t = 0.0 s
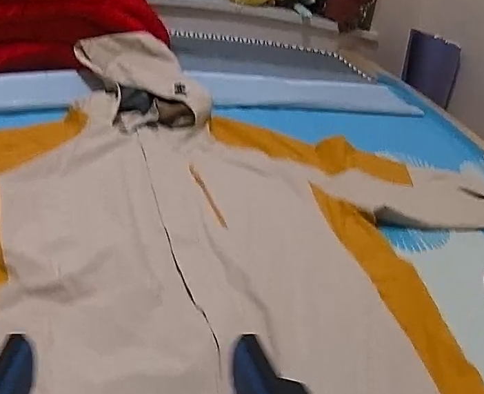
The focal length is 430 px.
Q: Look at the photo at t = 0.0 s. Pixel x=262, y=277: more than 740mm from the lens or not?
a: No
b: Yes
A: a
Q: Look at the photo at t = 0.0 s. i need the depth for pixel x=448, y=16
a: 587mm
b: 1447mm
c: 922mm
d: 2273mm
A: b
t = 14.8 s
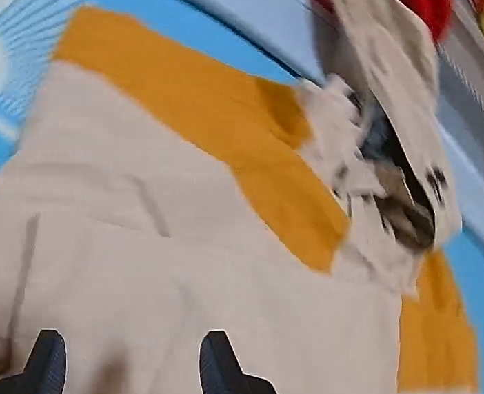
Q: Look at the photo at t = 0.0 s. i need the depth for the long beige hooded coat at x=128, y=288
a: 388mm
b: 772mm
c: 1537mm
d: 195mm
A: a
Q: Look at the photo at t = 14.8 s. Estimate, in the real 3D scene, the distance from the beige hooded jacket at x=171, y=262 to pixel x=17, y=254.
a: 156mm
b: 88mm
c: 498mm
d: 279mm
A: b
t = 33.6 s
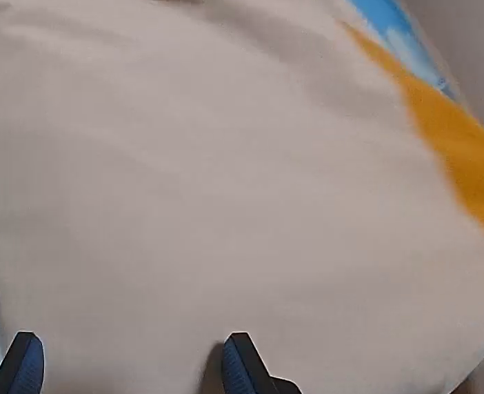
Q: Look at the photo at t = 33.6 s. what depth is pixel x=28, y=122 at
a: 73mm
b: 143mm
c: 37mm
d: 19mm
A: b
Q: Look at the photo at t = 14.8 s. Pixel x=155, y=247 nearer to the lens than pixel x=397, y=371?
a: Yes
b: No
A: a
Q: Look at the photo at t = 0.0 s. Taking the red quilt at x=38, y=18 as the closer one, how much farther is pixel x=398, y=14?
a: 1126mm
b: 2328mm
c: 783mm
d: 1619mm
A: c
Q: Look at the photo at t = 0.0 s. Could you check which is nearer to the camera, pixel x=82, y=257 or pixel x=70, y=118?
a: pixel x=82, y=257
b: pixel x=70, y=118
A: a
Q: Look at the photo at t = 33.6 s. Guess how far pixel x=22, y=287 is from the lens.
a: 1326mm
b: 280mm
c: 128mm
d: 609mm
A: c
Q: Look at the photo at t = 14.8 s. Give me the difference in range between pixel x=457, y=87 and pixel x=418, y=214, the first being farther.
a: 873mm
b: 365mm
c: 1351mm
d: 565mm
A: d
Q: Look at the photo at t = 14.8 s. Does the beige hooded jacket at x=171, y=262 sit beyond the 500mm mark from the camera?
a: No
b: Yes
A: a
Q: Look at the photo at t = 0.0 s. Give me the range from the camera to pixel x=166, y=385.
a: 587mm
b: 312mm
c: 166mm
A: b
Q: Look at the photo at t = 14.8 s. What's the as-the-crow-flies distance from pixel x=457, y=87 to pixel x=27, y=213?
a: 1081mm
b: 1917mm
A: a
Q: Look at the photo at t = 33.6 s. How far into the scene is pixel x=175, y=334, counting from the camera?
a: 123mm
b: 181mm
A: a
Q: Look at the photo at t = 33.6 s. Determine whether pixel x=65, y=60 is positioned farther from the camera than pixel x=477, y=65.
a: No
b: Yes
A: a
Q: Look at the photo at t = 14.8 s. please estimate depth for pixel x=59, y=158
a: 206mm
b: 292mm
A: a
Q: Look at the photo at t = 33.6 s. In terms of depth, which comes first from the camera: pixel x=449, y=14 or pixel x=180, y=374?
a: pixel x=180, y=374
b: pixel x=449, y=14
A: a
